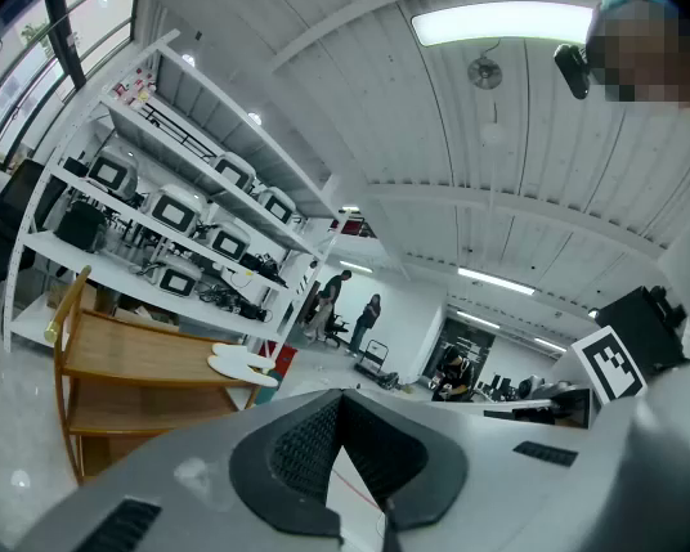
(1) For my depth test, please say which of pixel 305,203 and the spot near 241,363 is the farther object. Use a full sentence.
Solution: Comparing the spot near 241,363 and pixel 305,203, the more distant object is pixel 305,203.
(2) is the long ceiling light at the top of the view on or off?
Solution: It's on and glowing bright white.
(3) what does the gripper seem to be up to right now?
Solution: It doesn't seem to be handling anything, just pointing out across a workshop-like room with nothing visible in its jaws.
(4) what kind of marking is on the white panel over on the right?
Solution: It has a black and white blocky square pattern, like a fiducial marker.
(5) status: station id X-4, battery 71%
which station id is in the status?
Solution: Station X-4
